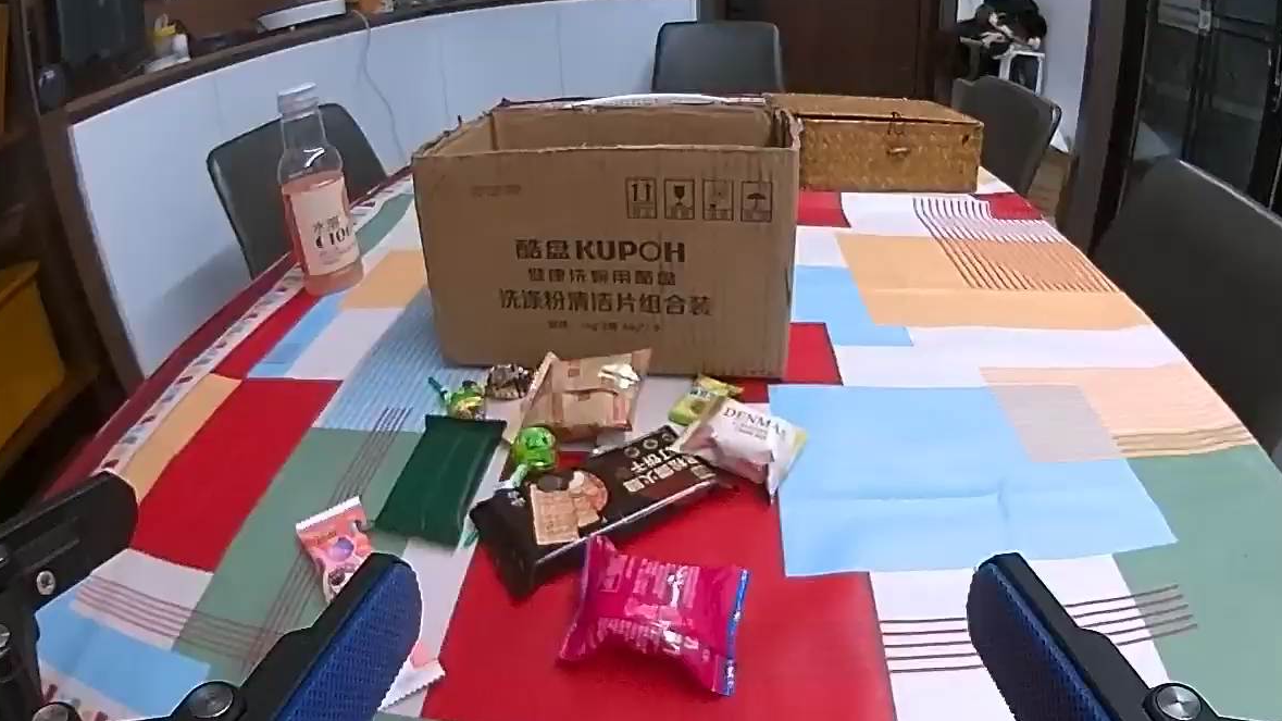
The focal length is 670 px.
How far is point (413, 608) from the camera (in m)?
0.101
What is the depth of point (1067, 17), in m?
1.797
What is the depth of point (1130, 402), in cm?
40.2
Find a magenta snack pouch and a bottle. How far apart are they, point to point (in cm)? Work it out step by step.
Magenta snack pouch: pixel (657, 608), depth ≈ 25.0 cm
Bottle: pixel (312, 171), depth ≈ 51.6 cm
Gap across the image ≈ 42.3 cm
Depth gap = 51.6 - 25.0 = 26.6 cm
Straight-line distance = sqrt(gap across the image^2 + depth gap^2) = sqrt(42.3^2 + 26.6^2) = 50.0 cm
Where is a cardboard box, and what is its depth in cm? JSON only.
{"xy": [614, 225], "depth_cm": 38.0}
